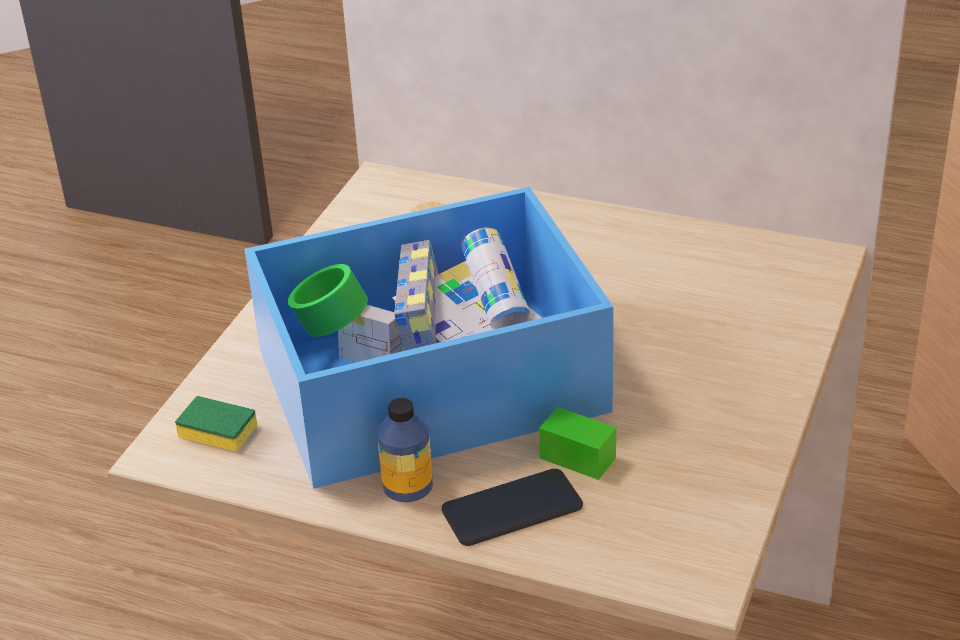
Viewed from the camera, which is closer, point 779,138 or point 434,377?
point 434,377

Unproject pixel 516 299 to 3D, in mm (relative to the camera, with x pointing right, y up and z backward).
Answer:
(46, 26, -2052)

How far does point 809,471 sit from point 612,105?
0.71 m

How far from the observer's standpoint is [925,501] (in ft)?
9.96

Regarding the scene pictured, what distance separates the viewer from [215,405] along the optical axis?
2115 millimetres

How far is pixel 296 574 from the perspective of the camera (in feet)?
9.68

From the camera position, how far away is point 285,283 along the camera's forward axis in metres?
2.19

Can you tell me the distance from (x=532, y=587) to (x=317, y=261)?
56.0 cm

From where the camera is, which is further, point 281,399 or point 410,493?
point 281,399

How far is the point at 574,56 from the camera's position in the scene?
2.38 metres

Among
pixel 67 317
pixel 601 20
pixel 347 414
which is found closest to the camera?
pixel 347 414

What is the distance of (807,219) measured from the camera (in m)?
2.40

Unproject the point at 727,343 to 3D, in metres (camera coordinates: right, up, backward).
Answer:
(0.337, -0.032, -2.220)

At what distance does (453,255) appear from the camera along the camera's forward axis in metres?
2.25

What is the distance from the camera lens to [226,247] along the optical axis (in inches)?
149.97

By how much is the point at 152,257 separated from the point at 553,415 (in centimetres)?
196.6

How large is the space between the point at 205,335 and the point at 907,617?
62.67 inches

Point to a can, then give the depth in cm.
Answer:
(495, 278), 206.6 cm
